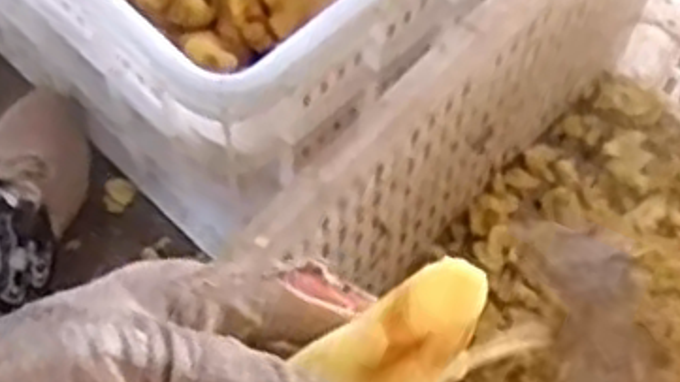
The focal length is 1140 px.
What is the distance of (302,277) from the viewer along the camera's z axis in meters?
0.321

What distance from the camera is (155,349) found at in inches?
10.82

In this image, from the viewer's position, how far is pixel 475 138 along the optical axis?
83.4 cm

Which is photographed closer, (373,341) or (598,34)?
(373,341)

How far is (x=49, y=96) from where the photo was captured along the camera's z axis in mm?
1020

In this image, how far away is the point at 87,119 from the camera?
3.435 feet

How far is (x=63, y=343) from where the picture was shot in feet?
0.897

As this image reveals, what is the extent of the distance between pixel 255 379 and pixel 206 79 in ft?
1.416

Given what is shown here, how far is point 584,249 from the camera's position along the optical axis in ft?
3.099

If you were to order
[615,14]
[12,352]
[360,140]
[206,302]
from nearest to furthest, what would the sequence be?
[12,352]
[206,302]
[360,140]
[615,14]

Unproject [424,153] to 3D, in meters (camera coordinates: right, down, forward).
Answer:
(0.057, -0.025, 0.767)

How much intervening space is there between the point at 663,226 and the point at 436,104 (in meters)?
0.324

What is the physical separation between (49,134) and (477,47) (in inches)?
17.37

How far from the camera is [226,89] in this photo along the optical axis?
69.4 centimetres

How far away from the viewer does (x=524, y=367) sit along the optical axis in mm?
877

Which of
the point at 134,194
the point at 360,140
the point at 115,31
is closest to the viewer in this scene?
the point at 360,140

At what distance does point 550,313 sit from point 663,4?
261 mm

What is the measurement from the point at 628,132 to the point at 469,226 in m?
0.168

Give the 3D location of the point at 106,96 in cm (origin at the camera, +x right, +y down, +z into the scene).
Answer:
(-18.6, -7.5, 90.6)

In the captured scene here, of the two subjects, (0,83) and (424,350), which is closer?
(424,350)

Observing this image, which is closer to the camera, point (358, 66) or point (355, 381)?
point (355, 381)

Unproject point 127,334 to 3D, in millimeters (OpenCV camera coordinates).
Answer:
(-51, 34, 274)

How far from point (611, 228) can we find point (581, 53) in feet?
0.485
